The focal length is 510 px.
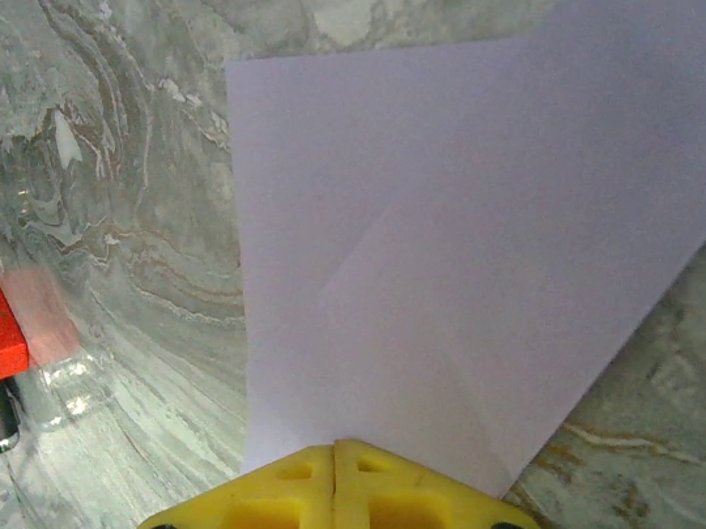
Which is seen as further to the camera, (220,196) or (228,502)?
(220,196)

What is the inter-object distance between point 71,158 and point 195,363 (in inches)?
3.23

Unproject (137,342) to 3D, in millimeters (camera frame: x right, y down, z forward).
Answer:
(-68, 25, 159)

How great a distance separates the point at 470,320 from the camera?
2.66 inches

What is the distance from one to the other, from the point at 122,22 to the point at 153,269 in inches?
2.36

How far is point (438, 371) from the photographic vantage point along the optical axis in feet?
0.241

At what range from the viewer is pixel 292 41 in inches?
3.03

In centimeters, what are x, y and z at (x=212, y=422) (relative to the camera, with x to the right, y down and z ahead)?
(-3.7, 4.2, 13.2)

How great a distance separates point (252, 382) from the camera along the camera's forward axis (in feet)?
0.365

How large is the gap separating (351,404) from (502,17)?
2.51 inches

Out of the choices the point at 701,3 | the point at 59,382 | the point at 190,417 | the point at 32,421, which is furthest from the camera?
the point at 32,421

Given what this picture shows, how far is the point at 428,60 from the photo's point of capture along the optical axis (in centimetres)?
6.2

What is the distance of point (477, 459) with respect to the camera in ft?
0.236

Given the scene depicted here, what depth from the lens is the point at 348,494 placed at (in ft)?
0.232

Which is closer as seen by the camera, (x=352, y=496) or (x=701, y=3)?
(x=701, y=3)

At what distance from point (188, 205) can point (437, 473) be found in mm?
75

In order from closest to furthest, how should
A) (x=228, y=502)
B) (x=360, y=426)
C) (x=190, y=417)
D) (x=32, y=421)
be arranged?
(x=228, y=502)
(x=360, y=426)
(x=190, y=417)
(x=32, y=421)

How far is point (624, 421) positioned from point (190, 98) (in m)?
0.091

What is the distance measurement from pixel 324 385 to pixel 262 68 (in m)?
0.056

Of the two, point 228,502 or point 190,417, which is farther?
point 190,417

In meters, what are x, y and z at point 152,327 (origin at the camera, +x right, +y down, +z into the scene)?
(-0.059, 0.018, 0.146)

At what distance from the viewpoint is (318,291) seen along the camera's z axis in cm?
8.8

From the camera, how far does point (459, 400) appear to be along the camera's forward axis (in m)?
0.072
